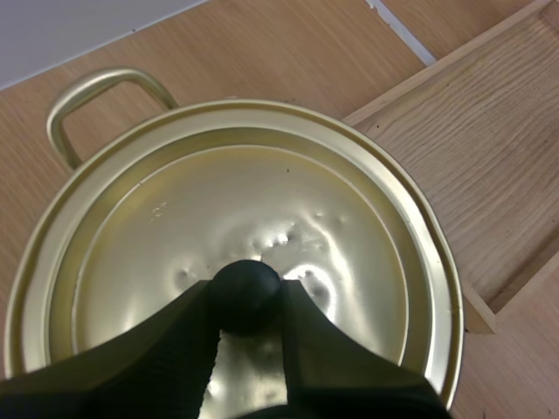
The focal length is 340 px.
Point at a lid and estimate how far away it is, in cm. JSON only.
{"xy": [210, 185], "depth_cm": 14.5}
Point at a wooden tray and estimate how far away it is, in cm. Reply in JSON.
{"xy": [470, 126], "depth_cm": 25.8}
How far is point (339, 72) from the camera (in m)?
0.264
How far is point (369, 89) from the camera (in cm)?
26.4
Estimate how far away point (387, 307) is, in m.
0.143
